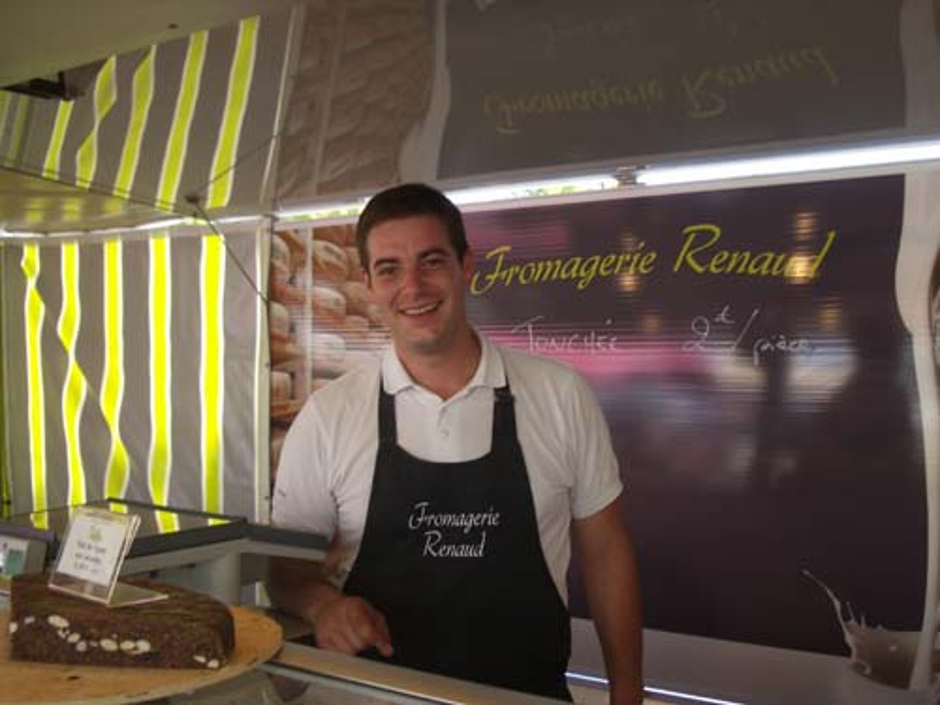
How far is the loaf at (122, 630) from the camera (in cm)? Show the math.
Edges: (9, 616), (234, 633)
Real size: about 26.7 cm
Size in pixels = sqrt((234 - 9)^2 + (633 - 616)^2) = 226 px
Focal length: about 1110 px
Depth = focal length * real size / size in pixels = 1110 * 26.7 / 226 = 131.1 cm
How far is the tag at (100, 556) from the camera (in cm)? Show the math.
Edges: (71, 512), (167, 597)
Real size: about 15.5 cm
Size in pixels = sqrt((167 - 71)^2 + (597 - 512)^2) = 128 px
Depth = focal length * real size / size in pixels = 1110 * 15.5 / 128 = 134.4 cm
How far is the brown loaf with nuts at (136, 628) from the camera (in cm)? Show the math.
Edges: (9, 614), (235, 630)
Real size: about 26.8 cm
Size in pixels = sqrt((235 - 9)^2 + (630 - 614)^2) = 227 px
Depth = focal length * real size / size in pixels = 1110 * 26.8 / 227 = 131.0 cm
